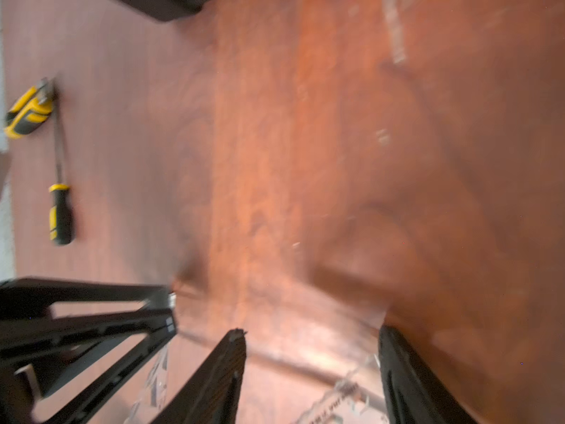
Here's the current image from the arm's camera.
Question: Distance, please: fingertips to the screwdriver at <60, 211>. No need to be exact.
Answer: 31 centimeters

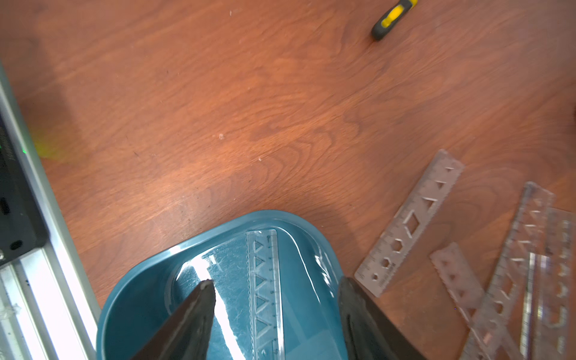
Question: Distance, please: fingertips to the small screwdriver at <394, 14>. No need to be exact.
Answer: 27 centimeters

